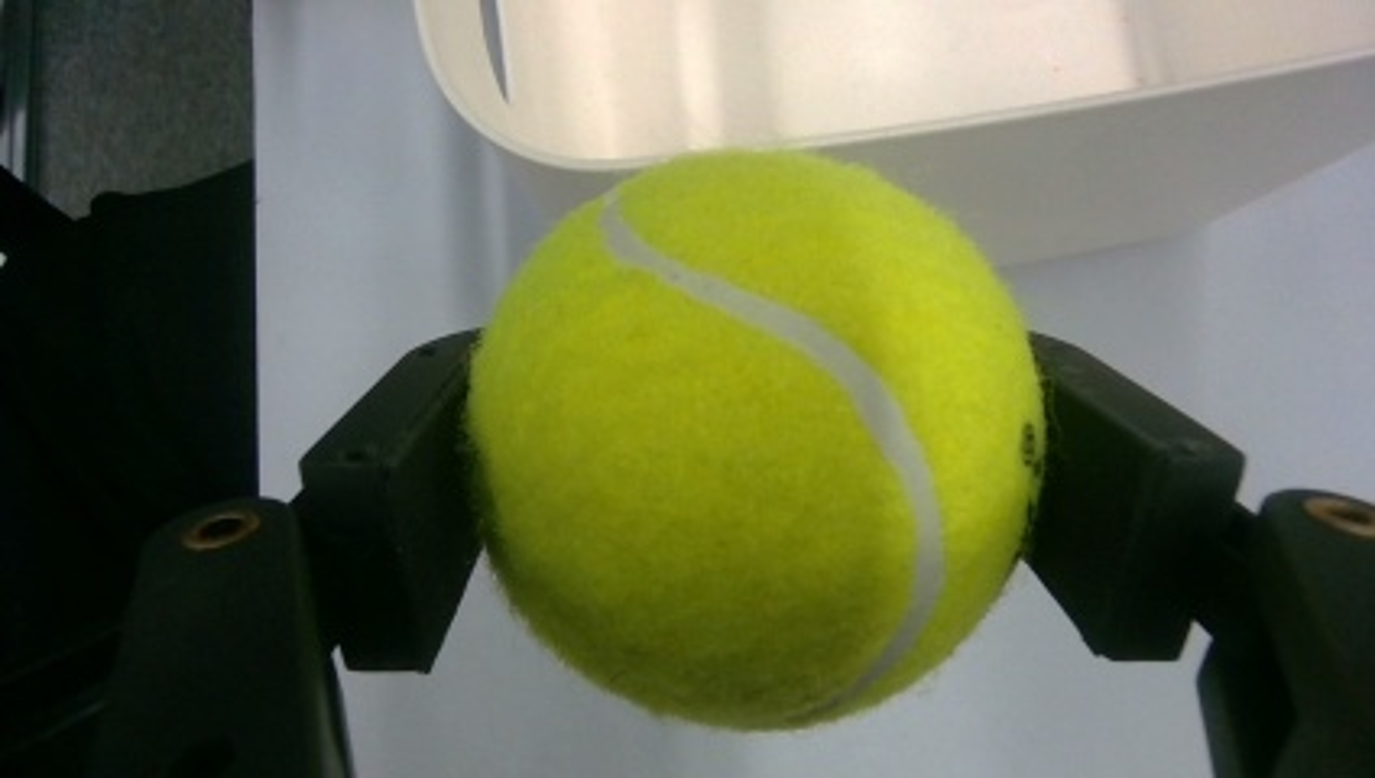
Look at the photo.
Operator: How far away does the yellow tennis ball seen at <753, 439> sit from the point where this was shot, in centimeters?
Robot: 6.8 cm.
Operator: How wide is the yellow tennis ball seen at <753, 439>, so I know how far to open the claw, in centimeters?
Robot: 6.5 cm.
